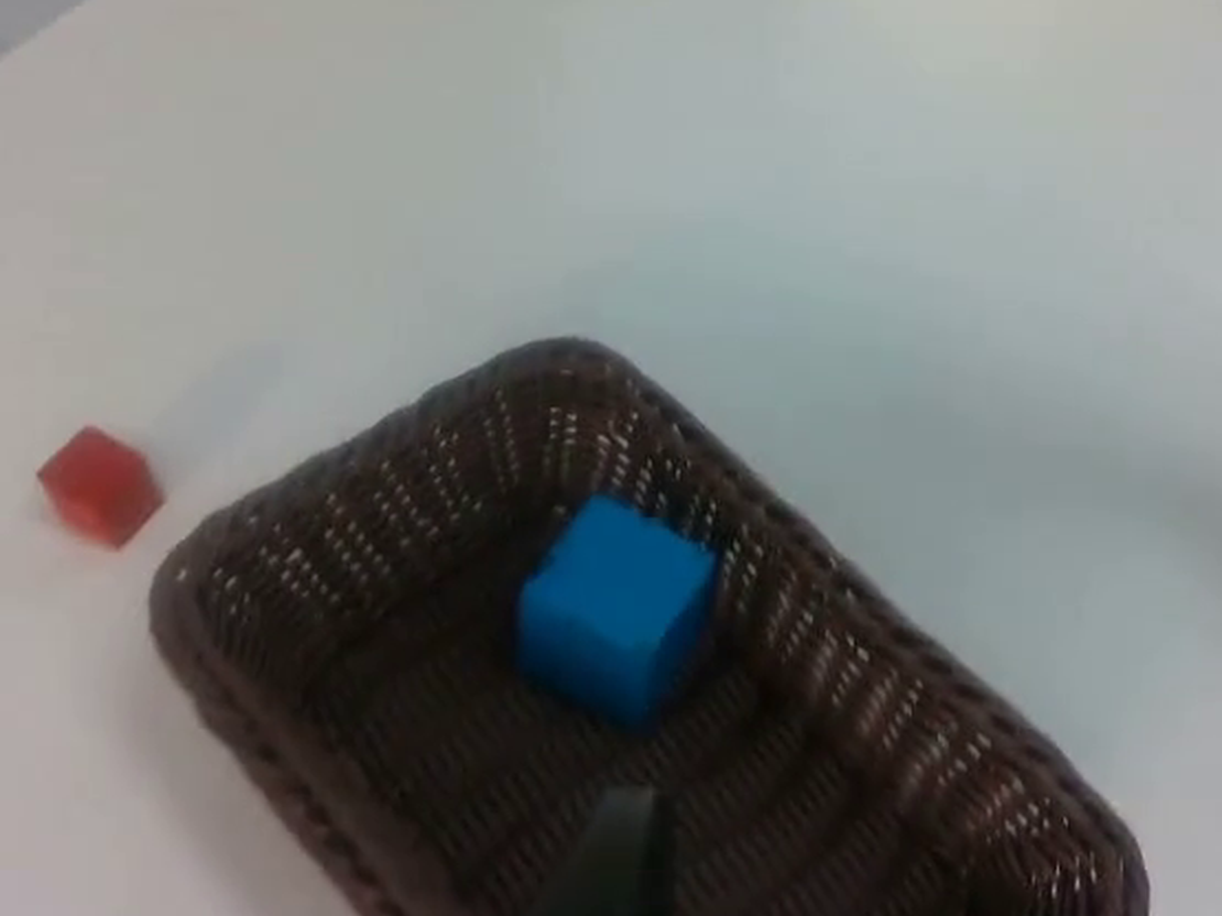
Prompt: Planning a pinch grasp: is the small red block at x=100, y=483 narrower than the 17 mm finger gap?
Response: nope

